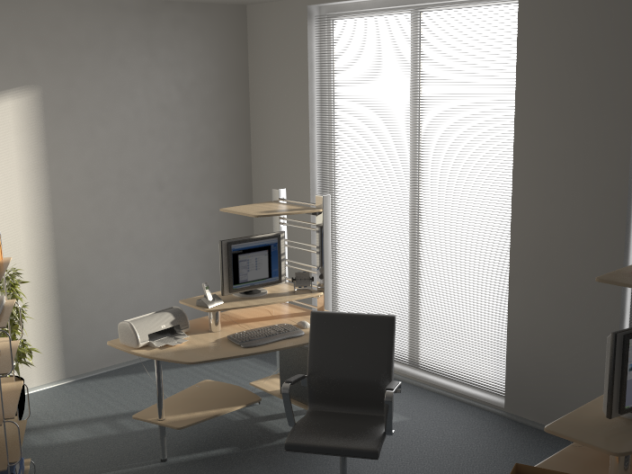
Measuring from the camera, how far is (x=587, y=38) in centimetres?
477

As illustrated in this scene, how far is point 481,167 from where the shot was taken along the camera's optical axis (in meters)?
5.54

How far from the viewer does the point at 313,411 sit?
14.8 feet

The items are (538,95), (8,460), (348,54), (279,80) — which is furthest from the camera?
(279,80)

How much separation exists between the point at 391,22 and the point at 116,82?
221 centimetres

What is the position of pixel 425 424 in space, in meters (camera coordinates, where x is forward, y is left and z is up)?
(5.50, -0.76, -1.29)

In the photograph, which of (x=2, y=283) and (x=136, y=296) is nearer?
(x=2, y=283)

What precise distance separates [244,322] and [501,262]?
1.87 meters

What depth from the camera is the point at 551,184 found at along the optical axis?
5085 mm

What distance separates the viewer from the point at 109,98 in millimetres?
6290

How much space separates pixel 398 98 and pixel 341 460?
286cm

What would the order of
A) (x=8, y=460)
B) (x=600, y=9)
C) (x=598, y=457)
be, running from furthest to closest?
(x=600, y=9), (x=8, y=460), (x=598, y=457)

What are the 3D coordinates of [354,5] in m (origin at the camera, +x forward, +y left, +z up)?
(6.30, -0.30, 1.82)

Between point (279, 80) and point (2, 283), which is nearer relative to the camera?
point (2, 283)

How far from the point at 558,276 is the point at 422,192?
137cm

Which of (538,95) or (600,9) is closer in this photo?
(600,9)

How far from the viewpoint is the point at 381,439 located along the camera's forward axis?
406 centimetres

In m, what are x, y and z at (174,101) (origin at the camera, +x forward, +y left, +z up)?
(6.70, 1.19, 1.14)

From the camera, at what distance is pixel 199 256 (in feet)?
23.2

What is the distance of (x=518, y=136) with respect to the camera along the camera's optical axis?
5.22m

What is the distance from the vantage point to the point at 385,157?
6.36 metres

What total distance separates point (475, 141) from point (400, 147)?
0.71m

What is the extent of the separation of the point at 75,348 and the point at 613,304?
4.06 meters
